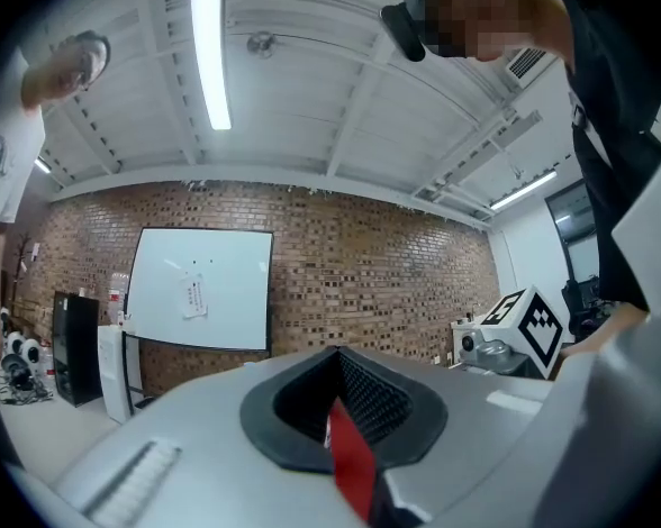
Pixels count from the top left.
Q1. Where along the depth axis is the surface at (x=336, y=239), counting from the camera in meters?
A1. 1.85 m

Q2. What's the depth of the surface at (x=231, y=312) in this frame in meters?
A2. 1.10 m

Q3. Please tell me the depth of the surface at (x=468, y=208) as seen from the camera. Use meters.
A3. 2.80 m

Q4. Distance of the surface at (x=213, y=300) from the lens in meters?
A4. 1.09 m

